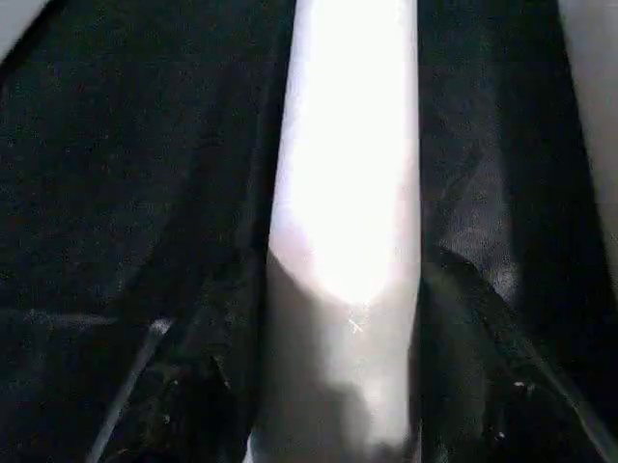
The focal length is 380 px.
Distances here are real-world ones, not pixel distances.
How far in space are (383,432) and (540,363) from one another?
3.4 centimetres

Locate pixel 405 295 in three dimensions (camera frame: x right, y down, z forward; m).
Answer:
(0.022, 0.014, 0.087)

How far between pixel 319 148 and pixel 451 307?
48mm

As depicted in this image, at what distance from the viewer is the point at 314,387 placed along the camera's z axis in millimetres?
80

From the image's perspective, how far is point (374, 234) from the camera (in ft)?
0.285

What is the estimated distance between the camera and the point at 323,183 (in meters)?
0.091

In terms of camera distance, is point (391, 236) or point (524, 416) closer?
point (524, 416)

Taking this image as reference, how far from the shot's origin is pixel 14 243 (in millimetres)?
122

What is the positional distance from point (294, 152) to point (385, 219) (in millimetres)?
28

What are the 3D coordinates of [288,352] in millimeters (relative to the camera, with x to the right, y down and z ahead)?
(-4, 26, 84)

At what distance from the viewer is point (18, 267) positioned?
11.9cm

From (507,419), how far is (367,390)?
27 millimetres

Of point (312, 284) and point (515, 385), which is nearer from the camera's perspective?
point (515, 385)

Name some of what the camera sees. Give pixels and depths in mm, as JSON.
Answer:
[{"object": "loose leg", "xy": [348, 194], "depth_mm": 89}]

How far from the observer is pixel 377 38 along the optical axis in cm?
10.0

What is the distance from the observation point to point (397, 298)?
8.5 cm

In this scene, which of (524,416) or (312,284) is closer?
(524,416)

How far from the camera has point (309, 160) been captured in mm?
93
